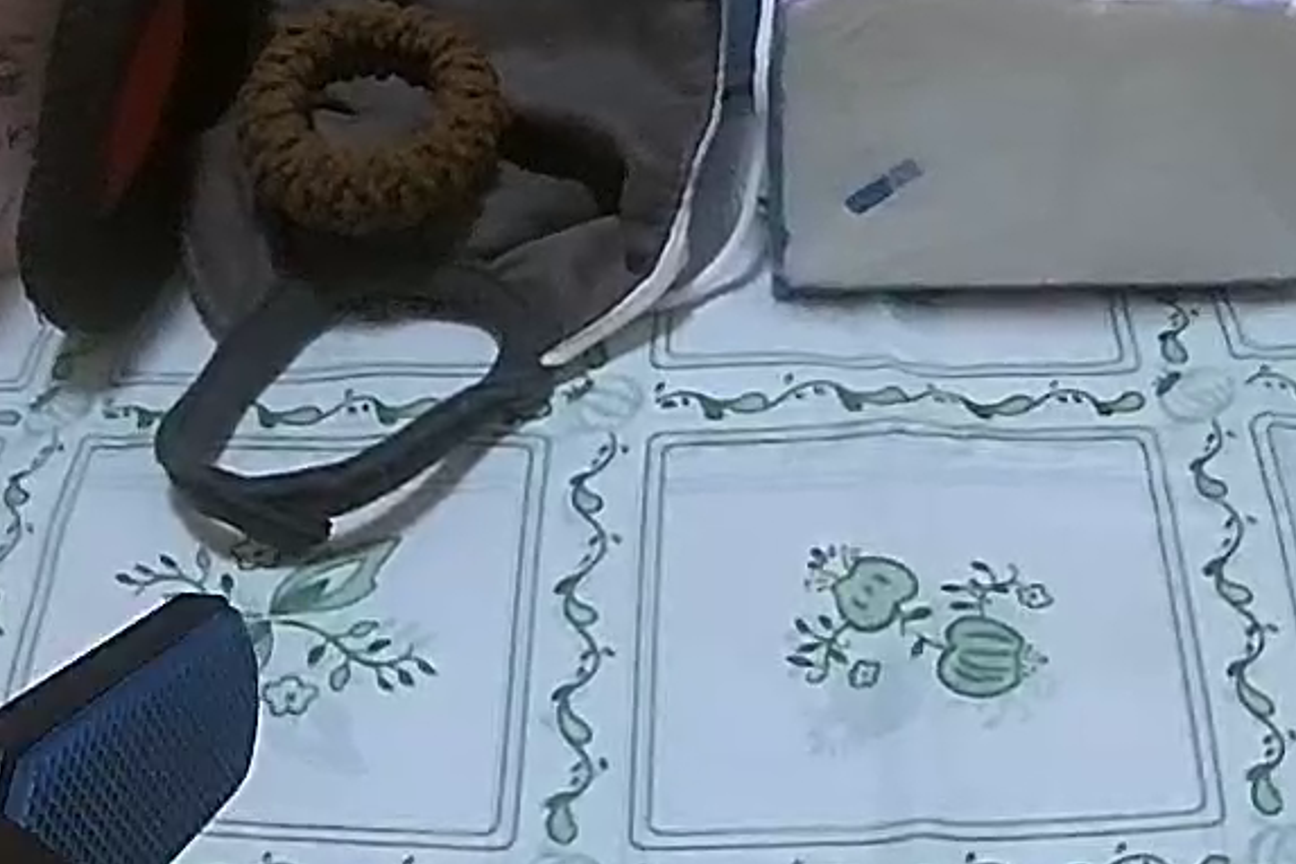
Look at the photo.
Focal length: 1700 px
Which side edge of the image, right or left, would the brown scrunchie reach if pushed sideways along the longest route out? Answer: right
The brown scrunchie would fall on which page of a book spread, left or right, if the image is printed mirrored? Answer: right
